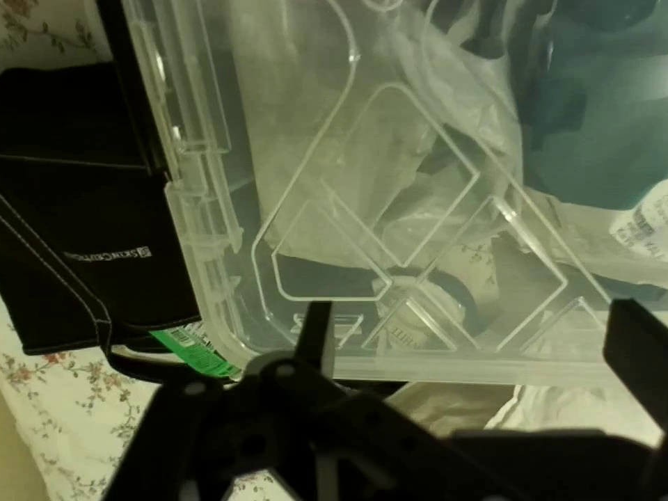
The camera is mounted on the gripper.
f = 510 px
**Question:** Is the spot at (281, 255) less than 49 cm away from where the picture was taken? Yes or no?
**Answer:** Yes.

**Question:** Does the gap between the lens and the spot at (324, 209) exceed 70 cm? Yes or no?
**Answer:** No.

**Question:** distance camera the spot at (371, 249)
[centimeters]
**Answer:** 34.3 cm.

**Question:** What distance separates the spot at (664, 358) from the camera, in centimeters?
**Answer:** 12.2 cm.

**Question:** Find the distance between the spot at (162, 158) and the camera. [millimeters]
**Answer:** 290 mm.

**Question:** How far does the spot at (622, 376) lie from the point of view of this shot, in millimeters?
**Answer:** 143 mm.

